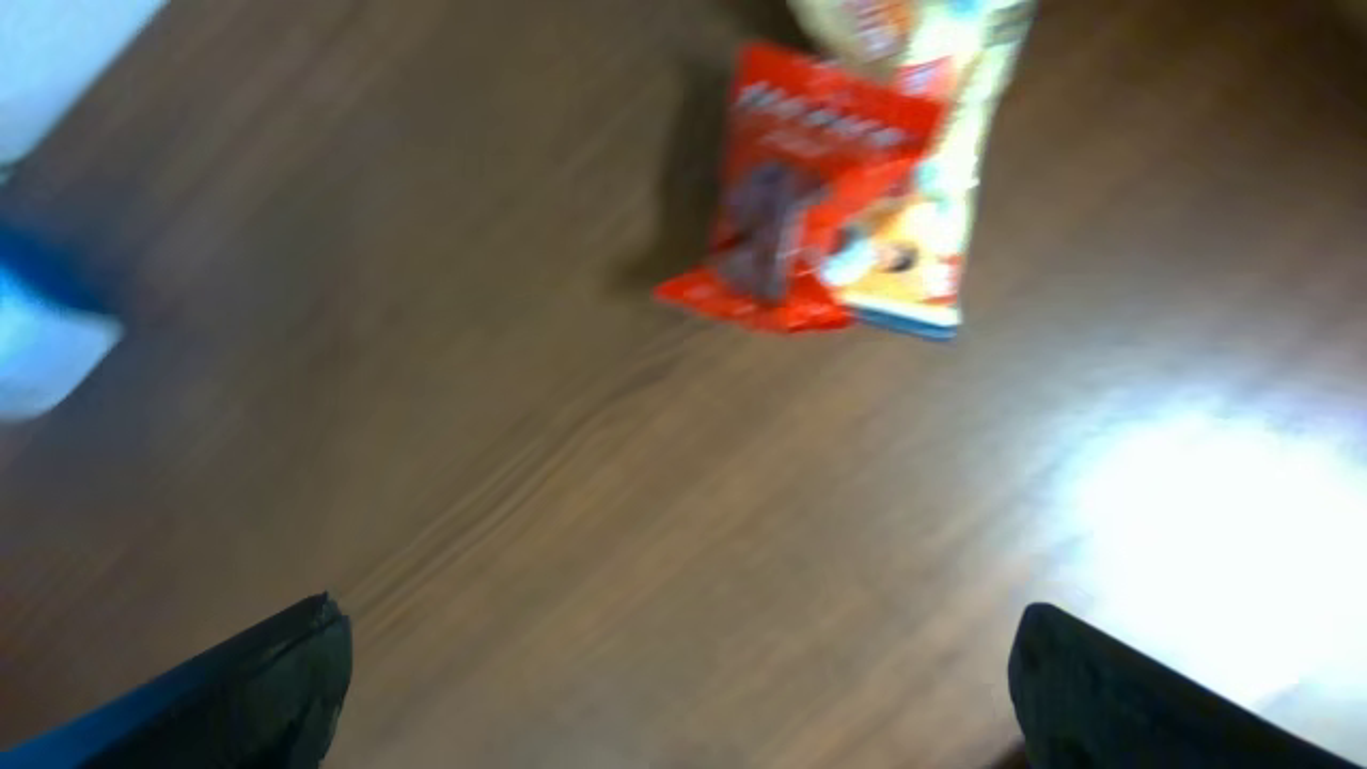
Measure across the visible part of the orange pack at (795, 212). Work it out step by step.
Physical span ≈ 14.4 cm
Edge pixels: (754, 328), (846, 73)
Span in the image = sqrt((846 - 754)^2 + (328 - 73)^2) = 271 px
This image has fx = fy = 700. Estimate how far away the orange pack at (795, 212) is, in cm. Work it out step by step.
Distance = focal length * physical span / span in the image = 700 * 14.4 / 271 = 37.2 cm
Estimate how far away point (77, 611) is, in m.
0.48
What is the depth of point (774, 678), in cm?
43.0
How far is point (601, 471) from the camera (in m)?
0.44
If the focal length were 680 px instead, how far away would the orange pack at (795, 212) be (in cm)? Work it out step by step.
Distance = focal length * physical span / span in the image = 680 * 14.4 / 271 = 36.1 cm
